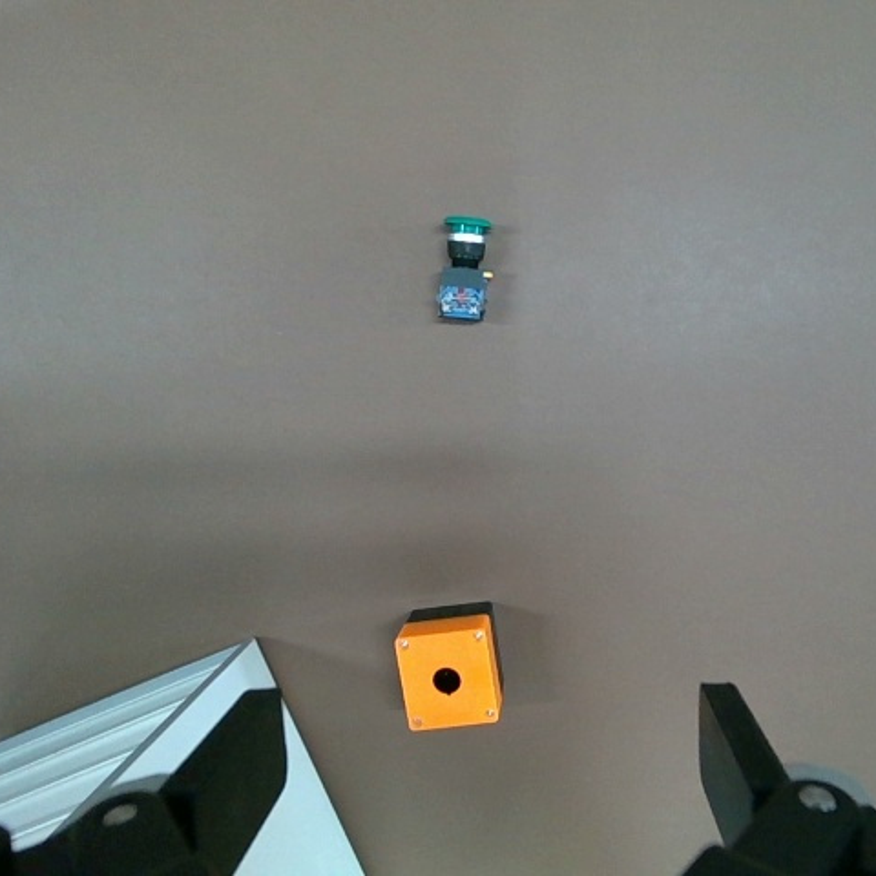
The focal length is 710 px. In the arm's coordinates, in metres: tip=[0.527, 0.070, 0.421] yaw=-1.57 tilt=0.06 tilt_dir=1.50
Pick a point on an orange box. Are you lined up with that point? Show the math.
Orange box: at (448, 648)
Going straight down, the gripper lands at: (550, 454)
Gap right in the image ≈ -0.079 m
Gap up in the image ≈ -0.144 m
Image right, in the arm's axes = (cos(yaw), sin(yaw)) = (cos(-1.57), sin(-1.57)) = (0.001, -1.000)
Image up, in the arm's axes = (-sin(yaw), cos(yaw)) = (1.000, 0.001)
Move = gap right · image right + gap up · image up = -0.079 · (0.001, -1.000) + (-0.144) · (1.000, 0.001) = (-0.144, 0.079) m
New position = tip + move = (0.527, 0.070) + (-0.144, 0.079) = (0.383, 0.149) m
Distance to move = √((-0.144)² + 0.079²) = 0.164 m
Lined up (within 0.02 m)? 0.164 ≥ 0.02, so no
